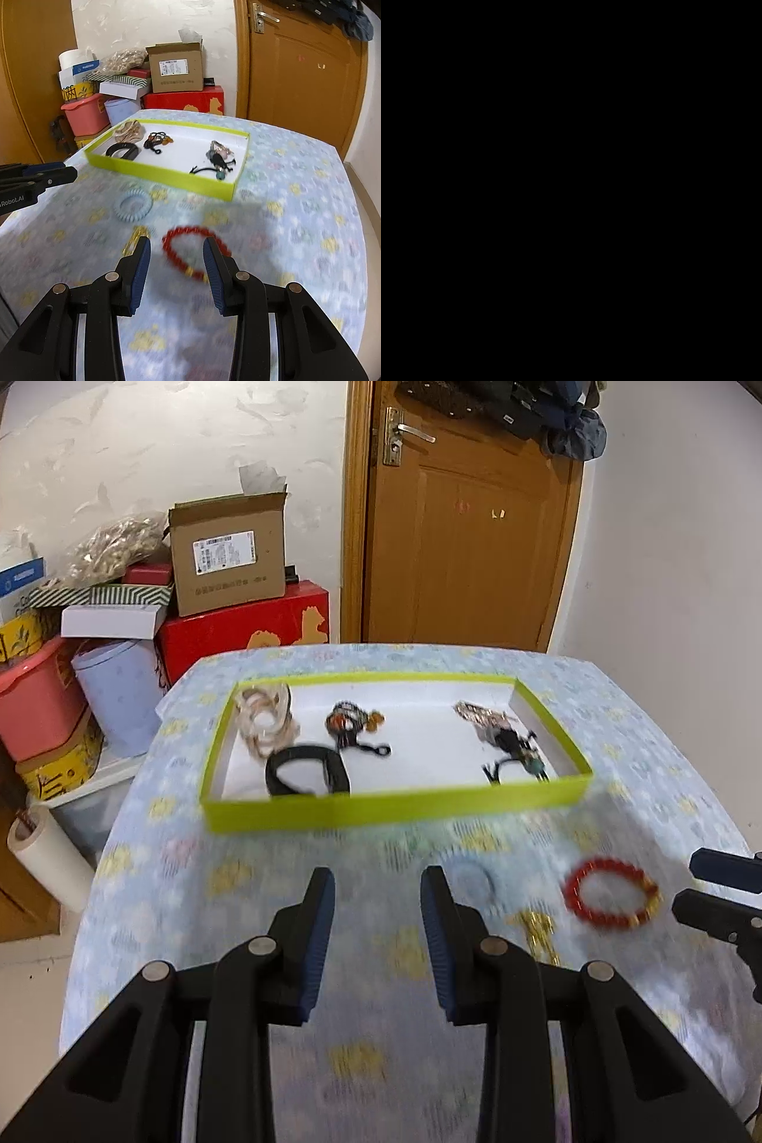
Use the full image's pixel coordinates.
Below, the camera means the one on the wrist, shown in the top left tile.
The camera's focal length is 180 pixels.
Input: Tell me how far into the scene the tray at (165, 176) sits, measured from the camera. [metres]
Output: About 0.246 m from the camera.
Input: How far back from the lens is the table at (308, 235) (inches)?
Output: The table at (308, 235) sits about 7.4 in away.
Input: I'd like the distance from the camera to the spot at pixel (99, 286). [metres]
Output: Close to 0.063 m.
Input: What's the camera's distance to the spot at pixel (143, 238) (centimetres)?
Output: It's roughly 10.9 cm from the lens.
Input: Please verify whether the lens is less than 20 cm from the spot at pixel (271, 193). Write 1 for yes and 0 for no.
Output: 0
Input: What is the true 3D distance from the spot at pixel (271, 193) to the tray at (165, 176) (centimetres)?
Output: ~15.3 cm
